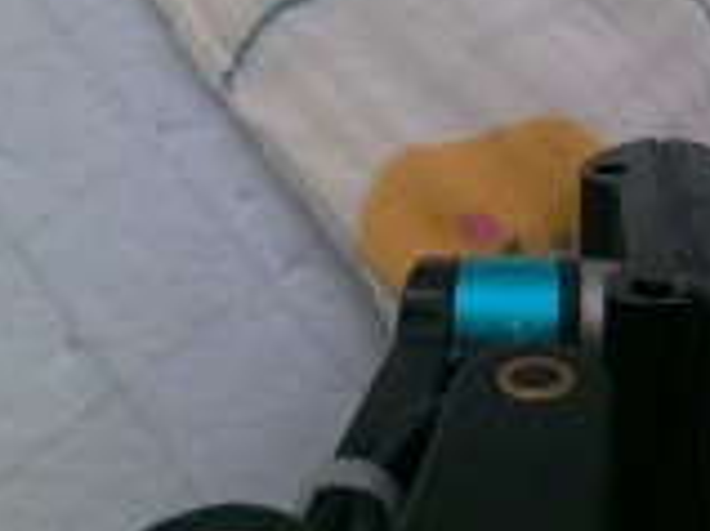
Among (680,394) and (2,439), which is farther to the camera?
(2,439)

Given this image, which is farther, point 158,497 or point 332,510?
point 158,497

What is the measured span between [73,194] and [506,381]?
0.07 m

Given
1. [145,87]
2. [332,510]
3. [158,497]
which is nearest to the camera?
[332,510]

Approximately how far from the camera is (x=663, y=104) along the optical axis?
0.12 meters

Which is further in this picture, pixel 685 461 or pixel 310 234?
pixel 310 234

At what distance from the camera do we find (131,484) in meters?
0.11

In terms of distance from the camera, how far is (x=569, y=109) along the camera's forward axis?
12.2 cm

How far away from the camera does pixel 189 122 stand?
12.9 cm

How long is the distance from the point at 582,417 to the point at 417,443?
0.048 ft

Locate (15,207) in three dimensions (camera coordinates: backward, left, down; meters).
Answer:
(-0.127, 0.039, -0.007)

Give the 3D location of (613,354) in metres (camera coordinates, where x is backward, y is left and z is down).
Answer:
(-0.075, -0.020, 0.007)

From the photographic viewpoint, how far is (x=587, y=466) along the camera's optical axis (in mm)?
62

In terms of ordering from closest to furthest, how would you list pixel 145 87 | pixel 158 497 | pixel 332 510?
pixel 332 510 → pixel 158 497 → pixel 145 87

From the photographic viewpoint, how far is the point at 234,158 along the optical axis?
12.5 cm

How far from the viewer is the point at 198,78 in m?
0.13

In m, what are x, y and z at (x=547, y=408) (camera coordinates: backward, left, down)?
(-0.068, -0.014, 0.010)

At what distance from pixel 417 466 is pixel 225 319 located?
0.05 m

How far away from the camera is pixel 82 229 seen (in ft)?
0.41

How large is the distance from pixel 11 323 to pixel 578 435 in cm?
7.7

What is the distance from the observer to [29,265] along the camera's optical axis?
12.3 centimetres
